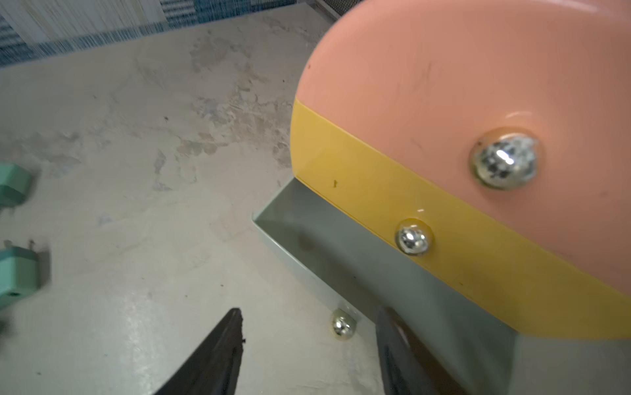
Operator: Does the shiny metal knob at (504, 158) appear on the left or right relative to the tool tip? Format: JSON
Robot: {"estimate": "right"}
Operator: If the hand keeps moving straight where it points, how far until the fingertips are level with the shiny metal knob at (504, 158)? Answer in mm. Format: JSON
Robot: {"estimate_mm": 13}
